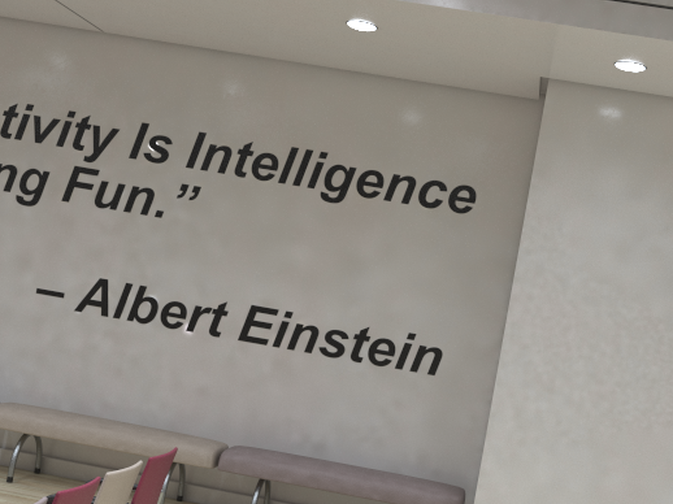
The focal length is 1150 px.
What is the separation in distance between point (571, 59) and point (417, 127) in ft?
6.34

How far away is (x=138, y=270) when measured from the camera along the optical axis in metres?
9.21

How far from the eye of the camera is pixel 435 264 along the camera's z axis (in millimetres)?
8826

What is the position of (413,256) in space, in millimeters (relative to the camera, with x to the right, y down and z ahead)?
(596, 36, 8863)

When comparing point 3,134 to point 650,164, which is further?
point 3,134

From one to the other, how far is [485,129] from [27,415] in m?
4.07

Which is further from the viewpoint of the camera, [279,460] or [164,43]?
[164,43]

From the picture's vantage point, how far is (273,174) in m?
9.08

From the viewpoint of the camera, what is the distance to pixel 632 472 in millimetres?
7677

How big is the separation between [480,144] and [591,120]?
1.17 meters

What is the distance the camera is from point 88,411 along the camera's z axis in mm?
9225

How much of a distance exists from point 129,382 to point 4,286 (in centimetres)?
127

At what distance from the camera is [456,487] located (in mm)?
8422

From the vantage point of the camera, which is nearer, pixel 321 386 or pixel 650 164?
pixel 650 164

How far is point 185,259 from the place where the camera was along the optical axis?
361 inches

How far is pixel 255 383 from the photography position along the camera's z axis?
9.01 meters

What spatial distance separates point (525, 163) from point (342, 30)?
1959 mm

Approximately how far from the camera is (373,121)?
8.97m

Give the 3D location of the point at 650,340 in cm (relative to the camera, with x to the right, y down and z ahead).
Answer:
(214, 60, 771)

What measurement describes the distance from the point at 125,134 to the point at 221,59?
37.9 inches

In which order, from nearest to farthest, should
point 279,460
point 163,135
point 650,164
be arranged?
point 650,164
point 279,460
point 163,135

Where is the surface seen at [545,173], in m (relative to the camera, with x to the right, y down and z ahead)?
(1.43, -0.54, 7.88)

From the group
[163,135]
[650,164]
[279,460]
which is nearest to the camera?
[650,164]
